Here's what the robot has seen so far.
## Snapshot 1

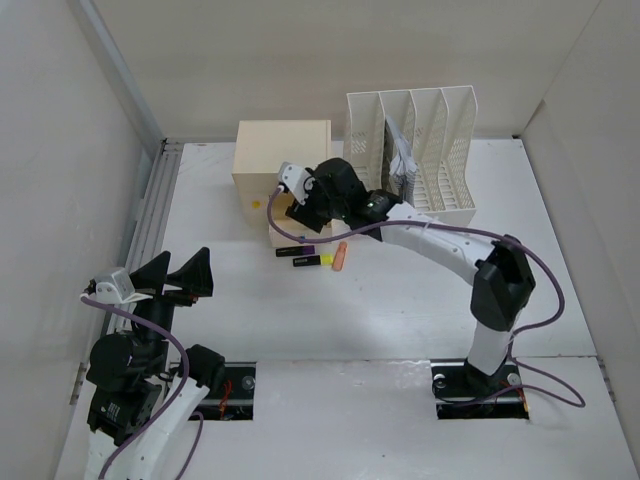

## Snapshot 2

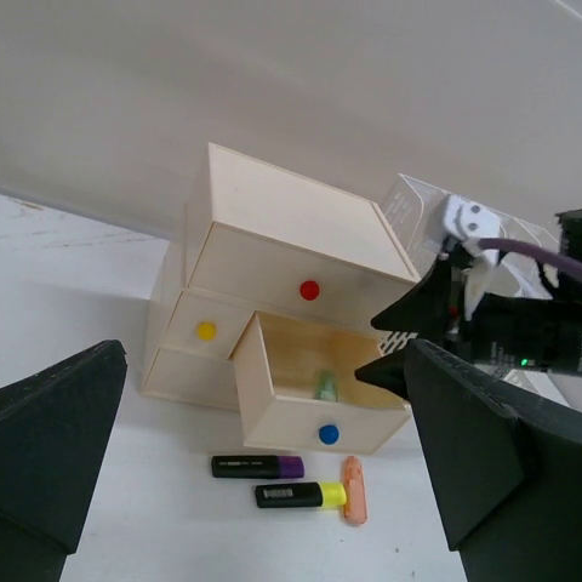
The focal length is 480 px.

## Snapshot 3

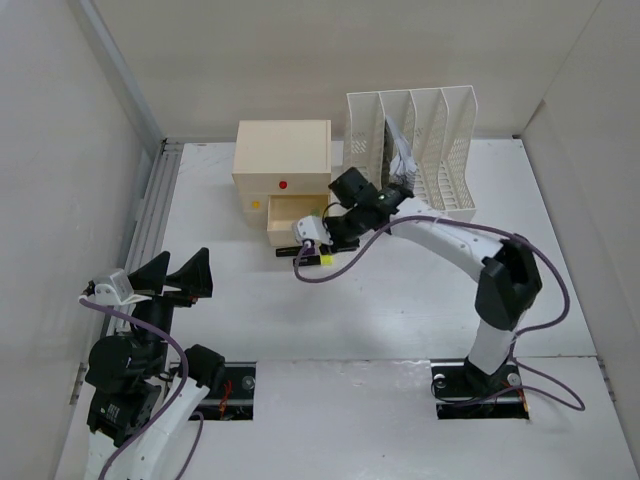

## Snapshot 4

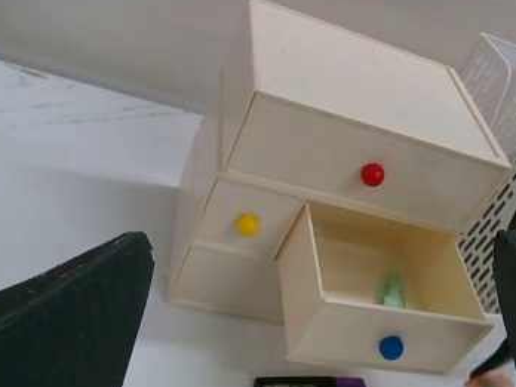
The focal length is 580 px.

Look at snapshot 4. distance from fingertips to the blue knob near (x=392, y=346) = 32.0 centimetres
